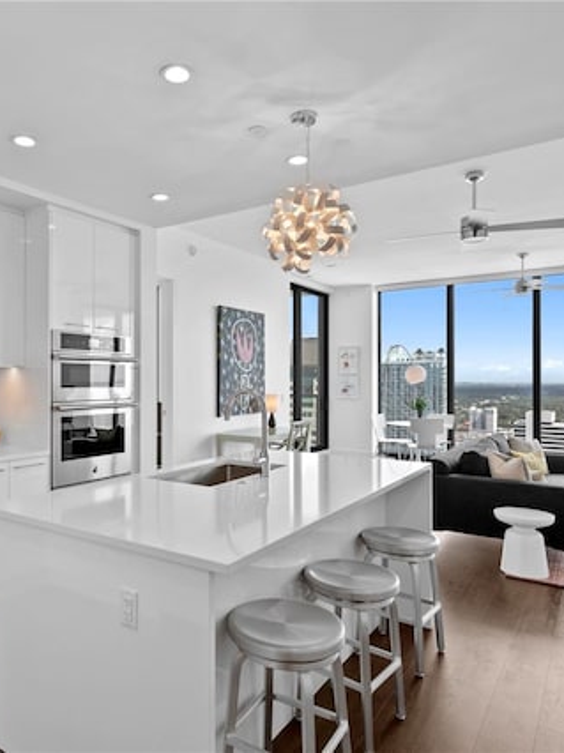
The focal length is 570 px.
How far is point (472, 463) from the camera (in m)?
4.527
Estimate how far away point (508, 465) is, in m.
4.398
